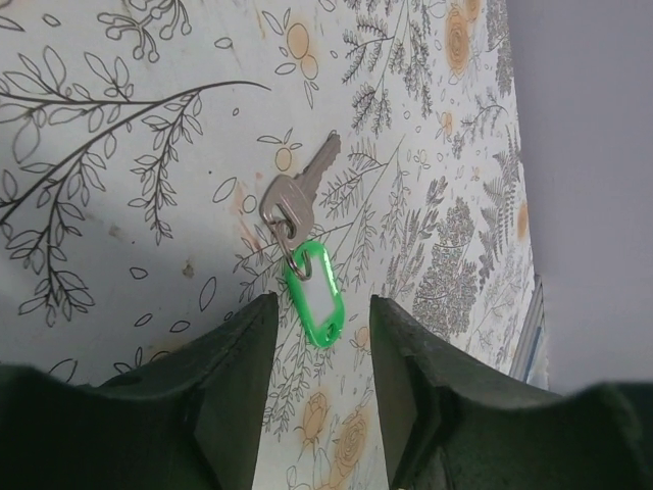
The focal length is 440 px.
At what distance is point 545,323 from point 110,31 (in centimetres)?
64.0

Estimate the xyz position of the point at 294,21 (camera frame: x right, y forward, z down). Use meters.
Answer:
(-0.011, 0.153, -0.078)

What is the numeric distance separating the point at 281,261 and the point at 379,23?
119 millimetres

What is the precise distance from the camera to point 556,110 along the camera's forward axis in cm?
40.2

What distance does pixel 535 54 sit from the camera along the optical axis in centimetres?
37.7

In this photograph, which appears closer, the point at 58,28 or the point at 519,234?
the point at 58,28

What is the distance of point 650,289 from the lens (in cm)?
49.2

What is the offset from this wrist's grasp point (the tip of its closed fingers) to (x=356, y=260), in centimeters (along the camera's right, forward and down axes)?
(1.7, 5.2, -1.3)

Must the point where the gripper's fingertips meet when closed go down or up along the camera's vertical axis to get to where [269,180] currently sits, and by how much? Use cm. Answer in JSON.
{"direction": "up", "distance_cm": 4.2}

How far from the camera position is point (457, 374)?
0.261ft

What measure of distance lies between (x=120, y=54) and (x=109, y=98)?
11 millimetres

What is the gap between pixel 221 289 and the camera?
137 millimetres

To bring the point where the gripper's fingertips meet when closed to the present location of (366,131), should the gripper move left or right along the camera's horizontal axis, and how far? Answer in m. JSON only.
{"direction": "right", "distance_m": 0.021}

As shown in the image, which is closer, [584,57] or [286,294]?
[286,294]

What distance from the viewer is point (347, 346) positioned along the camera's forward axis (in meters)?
0.20

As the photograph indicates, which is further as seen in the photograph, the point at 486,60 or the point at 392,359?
the point at 486,60

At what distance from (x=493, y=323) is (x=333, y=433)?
0.818 feet

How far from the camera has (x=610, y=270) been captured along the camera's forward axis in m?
0.50

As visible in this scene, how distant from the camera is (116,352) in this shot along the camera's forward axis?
11.1cm

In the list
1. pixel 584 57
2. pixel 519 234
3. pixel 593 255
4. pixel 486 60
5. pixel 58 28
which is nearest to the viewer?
pixel 58 28

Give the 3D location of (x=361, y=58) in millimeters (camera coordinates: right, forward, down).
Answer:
(15, 189, -80)

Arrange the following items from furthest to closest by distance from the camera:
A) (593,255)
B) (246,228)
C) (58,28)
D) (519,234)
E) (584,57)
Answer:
1. (593,255)
2. (519,234)
3. (584,57)
4. (246,228)
5. (58,28)

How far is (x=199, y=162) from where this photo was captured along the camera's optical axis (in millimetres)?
126

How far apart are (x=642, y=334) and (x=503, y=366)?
23.4cm

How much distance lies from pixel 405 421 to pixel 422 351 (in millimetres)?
17

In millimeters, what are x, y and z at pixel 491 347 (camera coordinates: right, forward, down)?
(151, 401, 94)

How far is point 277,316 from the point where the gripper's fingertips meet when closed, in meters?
0.02
